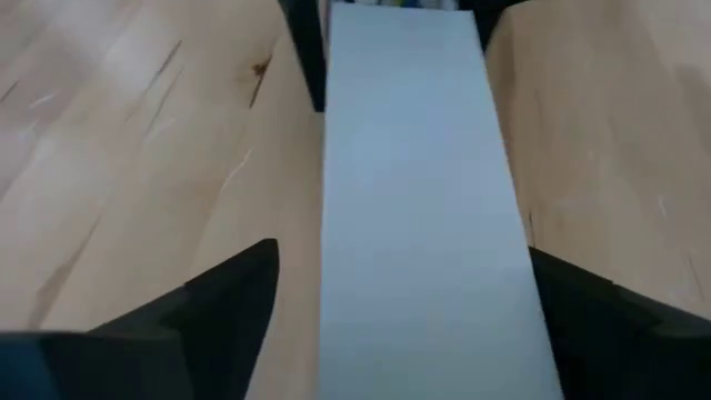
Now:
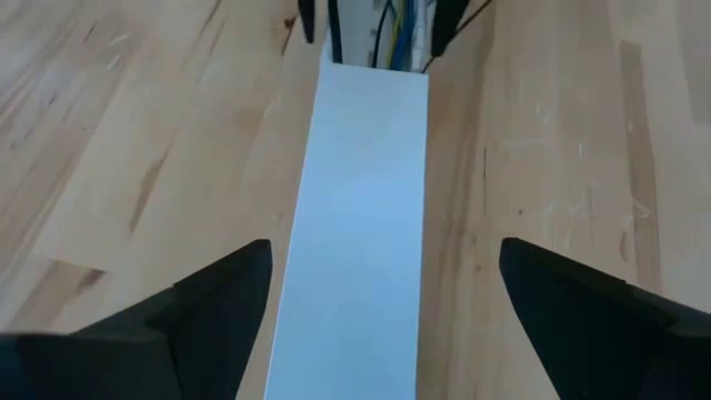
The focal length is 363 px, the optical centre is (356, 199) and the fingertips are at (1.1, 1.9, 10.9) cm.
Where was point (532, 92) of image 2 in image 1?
[577, 137]
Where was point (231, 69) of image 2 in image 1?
[184, 127]
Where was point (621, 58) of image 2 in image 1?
[681, 85]
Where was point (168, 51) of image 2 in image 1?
[104, 110]
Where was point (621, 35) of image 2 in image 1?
[673, 59]
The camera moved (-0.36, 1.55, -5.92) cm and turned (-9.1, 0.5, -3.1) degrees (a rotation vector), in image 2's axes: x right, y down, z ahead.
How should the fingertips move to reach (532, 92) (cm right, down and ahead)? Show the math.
Same point in image 1: (577, 137)
Lens distortion: small
With the camera's turn undone = (577, 137) rotated by (9.1, -0.5, 3.1) degrees = (586, 89)
Parallax in x = 586 − 532 = 54 px
Pixels from centre = 586 − 356 = 230 px
Depth = (focal length × move right − pixels from centre × move ahead) / parallax = (363 × (-0.36) − 230 × (-5.92)) / 54 = (-130.68 − (-1361.6)) / 54 = 1230.92 / 54 = 22.8 cm
Right of the camera ≈ 11.2 cm
Down from the camera ≈ -6.8 cm
Offset = (right, down, depth) − fingertips = (11.2, -6.8, 22.8) − (1.1, 1.9, 10.9) = (10.1, -8.7, 11.9) cm
Would the fingertips close on that exact spot? no
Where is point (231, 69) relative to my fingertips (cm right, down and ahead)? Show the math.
Same point in image 1: (184, 127)
Lens distortion: small
With the camera's turn undone = (184, 127) rotated by (9.1, -0.5, 3.1) degrees = (178, 54)
Parallax in x = 178 − 231 = -53 px
Pixels from centre = 178 − 356 = -178 px
Depth = (focal length × move right − pixels from centre × move ahead) / parallax = (363 × (-0.36) − (-178) × (-5.92)) / (-53) = (-130.68 − 1053.76) / (-53) = -1184.44 / (-53) = 22.3 cm
Right of the camera = (x − centre x) × depth / focal length = (231 − 356) × 22.3 / 363 = -7.7 cm
Down from the camera = (y − centre y) × depth / focal length = (69 − 199) × 22.3 / 363 = -8.0 cm
Offset = (right, down, depth) − fingertips = (-7.7, -8.0, 22.3) − (1.1, 1.9, 10.9) = (-8.8, -9.9, 11.4) cm
Would the fingertips close on that exact spot? no
